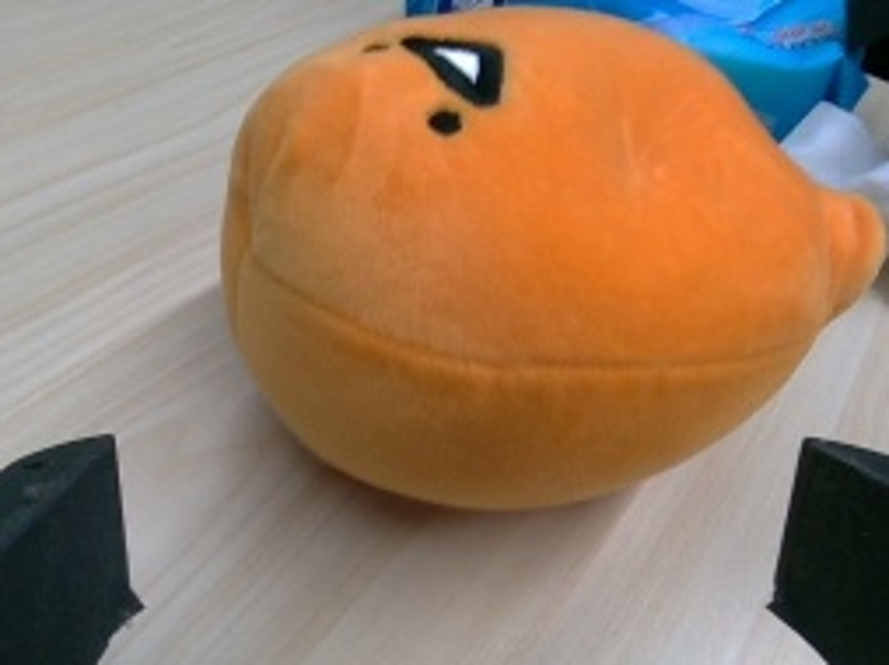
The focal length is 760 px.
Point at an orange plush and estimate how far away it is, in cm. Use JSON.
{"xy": [540, 264], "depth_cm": 12.8}
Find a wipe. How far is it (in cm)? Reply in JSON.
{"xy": [831, 145], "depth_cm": 29.1}
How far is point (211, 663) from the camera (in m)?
0.166
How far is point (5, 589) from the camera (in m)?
0.069
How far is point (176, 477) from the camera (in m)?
0.196
